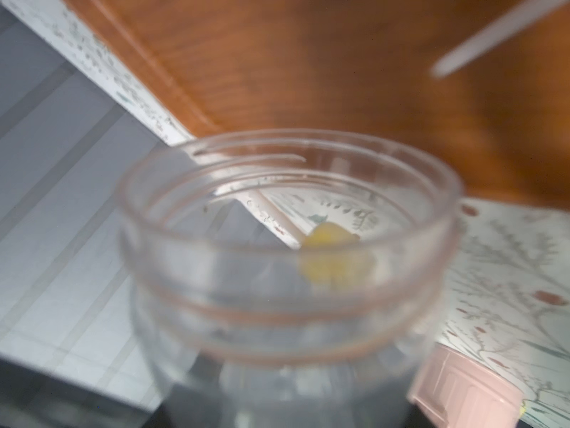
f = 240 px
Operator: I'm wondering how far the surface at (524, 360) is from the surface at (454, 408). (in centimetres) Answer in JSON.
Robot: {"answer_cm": 12.2}
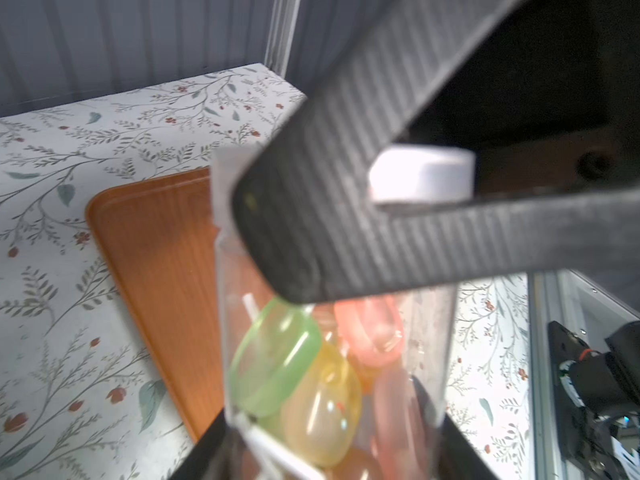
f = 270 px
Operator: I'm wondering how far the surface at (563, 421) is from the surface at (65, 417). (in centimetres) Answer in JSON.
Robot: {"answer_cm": 52.0}
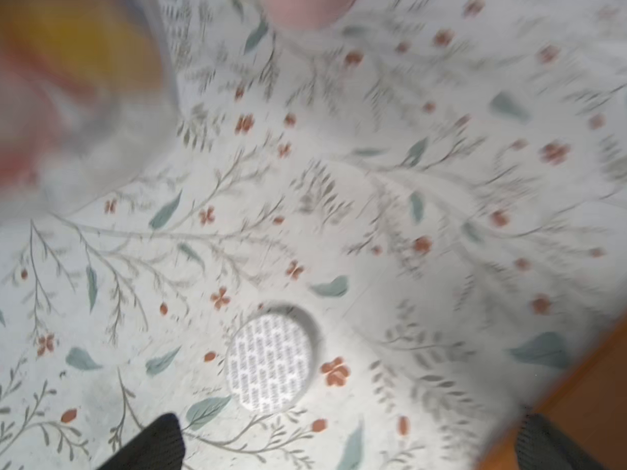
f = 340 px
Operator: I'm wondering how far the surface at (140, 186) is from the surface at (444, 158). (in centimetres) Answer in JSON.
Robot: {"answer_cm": 24.2}
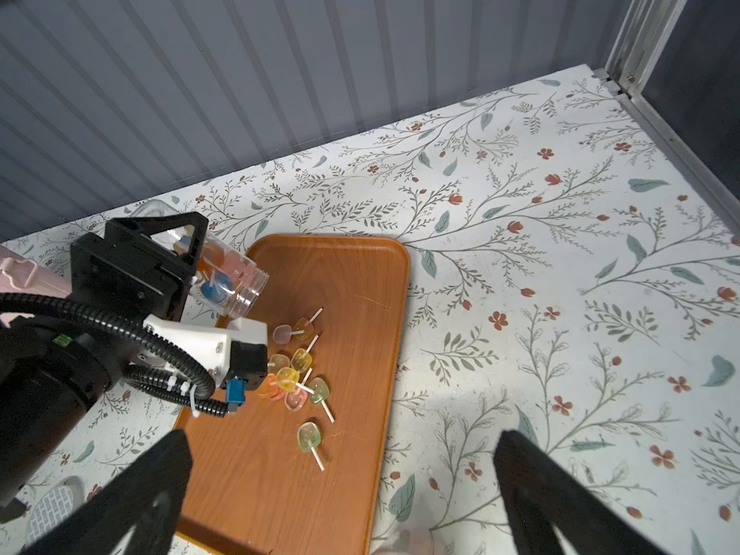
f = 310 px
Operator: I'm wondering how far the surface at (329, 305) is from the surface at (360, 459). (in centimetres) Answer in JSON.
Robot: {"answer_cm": 14.7}
